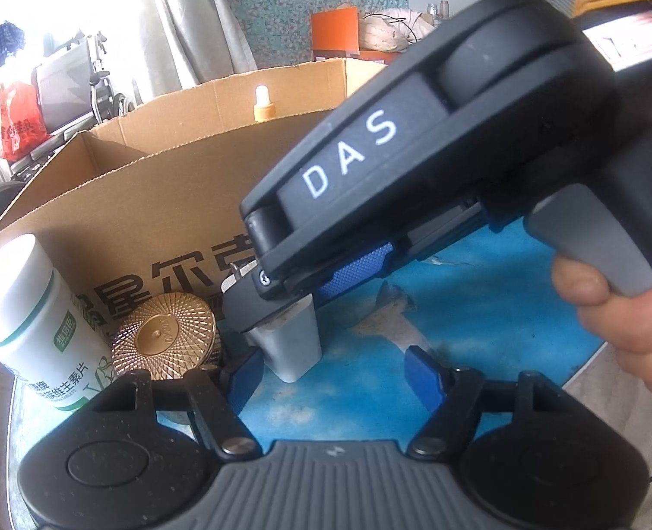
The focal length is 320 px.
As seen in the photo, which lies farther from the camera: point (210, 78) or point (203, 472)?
Point (210, 78), it's more distant.
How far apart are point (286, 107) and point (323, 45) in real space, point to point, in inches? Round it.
It comes to 56 inches.
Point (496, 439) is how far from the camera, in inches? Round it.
I'd say 2 inches.
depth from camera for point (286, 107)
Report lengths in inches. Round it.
13 inches.
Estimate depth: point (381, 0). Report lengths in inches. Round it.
Estimated at 65 inches.
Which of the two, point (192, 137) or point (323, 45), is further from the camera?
The more distant is point (323, 45).
